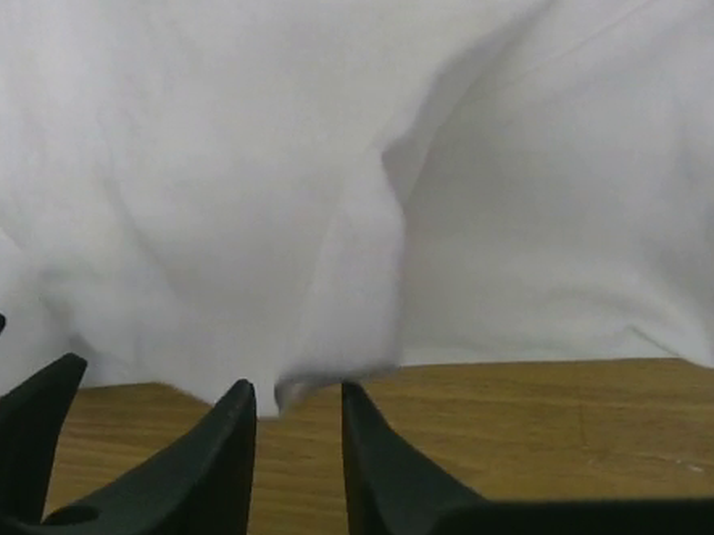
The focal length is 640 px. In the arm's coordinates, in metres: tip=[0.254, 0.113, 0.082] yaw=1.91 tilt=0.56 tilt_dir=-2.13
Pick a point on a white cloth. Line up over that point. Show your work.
White cloth: at (161, 141)
Going straight down, the gripper lands at: (306, 379)
Error right in the image ≈ -0.069 m
Error up in the image ≈ 0.045 m
Image right, in the arm's axes = (cos(yaw), sin(yaw)) = (cos(1.91), sin(1.91)) = (-0.333, 0.943)
Image up, in the arm's axes = (-sin(yaw), cos(yaw)) = (-0.943, -0.333)
Move = error right × image right + error up × image up = -0.069 × (-0.333, 0.943) + 0.045 × (-0.943, -0.333) = (-0.019, -0.080) m
New position = tip + move = (0.254, 0.113) + (-0.019, -0.080) = (0.235, 0.033) m
Length of the move = √((-0.019)² + (-0.080)²) = 0.082 m
Lined up before moving (within 0.02 m)? 0.082 ≥ 0.02, so no
